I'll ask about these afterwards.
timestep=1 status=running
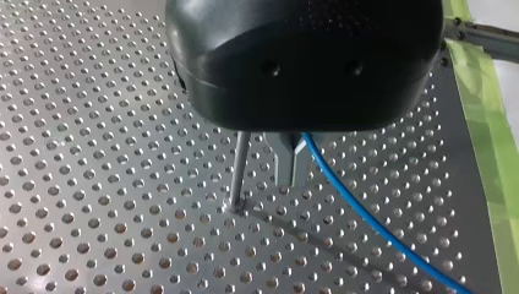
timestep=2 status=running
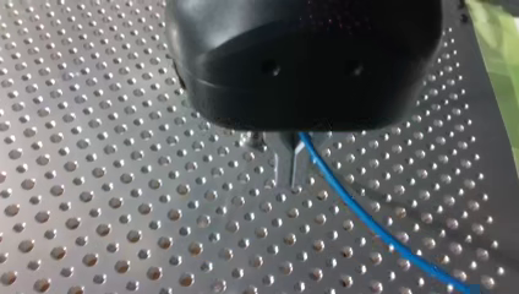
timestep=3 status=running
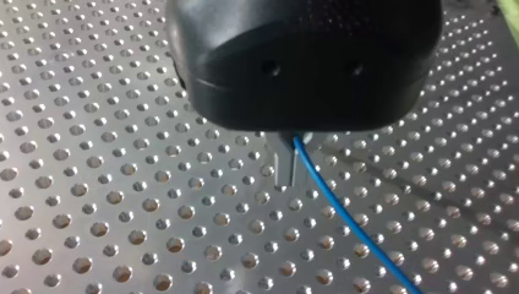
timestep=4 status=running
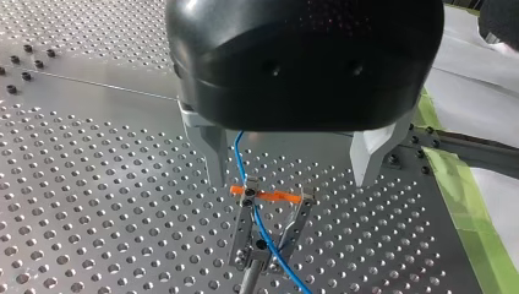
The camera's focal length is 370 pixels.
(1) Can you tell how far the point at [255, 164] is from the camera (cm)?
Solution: 41
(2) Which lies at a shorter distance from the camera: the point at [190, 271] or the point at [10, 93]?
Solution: point at [190, 271]
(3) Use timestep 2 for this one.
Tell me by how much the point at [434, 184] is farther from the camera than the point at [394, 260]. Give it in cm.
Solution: 4
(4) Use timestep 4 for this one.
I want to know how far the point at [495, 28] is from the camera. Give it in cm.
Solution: 94
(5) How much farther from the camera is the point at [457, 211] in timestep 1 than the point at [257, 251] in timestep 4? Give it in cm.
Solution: 14
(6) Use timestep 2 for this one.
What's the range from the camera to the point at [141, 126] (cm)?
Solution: 29
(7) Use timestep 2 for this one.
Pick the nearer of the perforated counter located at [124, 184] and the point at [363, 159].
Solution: perforated counter located at [124, 184]
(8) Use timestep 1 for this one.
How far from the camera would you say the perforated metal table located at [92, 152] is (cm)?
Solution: 32
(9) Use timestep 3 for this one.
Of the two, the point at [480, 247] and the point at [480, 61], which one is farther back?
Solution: point at [480, 61]
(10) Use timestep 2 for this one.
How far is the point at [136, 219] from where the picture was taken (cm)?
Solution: 25
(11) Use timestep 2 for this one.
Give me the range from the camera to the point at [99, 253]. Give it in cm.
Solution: 23
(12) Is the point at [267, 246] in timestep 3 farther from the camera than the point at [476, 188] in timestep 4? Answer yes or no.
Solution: No.
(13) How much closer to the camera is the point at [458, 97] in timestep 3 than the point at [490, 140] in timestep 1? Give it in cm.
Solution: 8
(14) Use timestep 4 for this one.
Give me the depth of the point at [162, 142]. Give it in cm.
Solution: 41
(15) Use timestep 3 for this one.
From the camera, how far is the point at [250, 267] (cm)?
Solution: 20
